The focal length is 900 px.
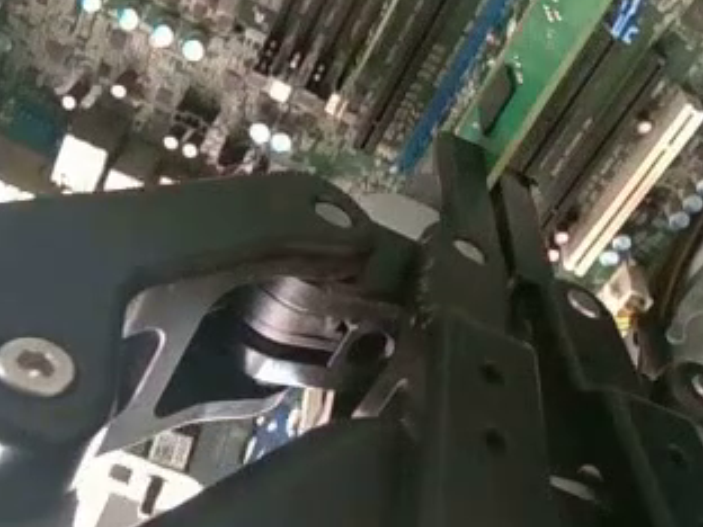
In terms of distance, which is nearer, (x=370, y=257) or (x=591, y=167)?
(x=370, y=257)

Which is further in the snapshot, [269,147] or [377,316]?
[269,147]

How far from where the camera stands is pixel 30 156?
0.366 metres

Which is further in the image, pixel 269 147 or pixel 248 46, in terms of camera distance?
pixel 269 147

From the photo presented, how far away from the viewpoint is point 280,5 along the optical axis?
33.5cm

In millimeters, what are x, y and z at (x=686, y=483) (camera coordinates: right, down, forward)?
(35, 23, 90)

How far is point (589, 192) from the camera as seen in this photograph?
36.3 cm

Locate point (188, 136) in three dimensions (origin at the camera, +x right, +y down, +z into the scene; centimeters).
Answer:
(-6.6, -5.2, 36.8)

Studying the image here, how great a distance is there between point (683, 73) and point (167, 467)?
0.762 ft

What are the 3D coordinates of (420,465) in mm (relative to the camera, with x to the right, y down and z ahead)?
(6, 18, 81)

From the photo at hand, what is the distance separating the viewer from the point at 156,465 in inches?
10.50

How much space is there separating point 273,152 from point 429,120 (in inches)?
2.68

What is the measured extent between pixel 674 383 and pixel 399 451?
0.165ft

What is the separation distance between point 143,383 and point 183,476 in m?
0.177

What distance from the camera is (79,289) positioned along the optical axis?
8.6cm

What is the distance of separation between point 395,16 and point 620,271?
0.147m

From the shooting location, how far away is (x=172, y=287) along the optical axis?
0.311 ft

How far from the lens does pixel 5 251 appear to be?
3.40 inches

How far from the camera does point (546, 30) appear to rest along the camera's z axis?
167 mm

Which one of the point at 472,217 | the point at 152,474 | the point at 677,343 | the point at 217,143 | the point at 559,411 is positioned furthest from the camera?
the point at 217,143

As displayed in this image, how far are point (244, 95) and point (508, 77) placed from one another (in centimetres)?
20.3

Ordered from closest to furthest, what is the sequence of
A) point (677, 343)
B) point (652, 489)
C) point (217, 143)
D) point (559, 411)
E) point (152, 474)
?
1. point (652, 489)
2. point (559, 411)
3. point (152, 474)
4. point (677, 343)
5. point (217, 143)

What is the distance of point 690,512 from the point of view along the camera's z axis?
0.086m
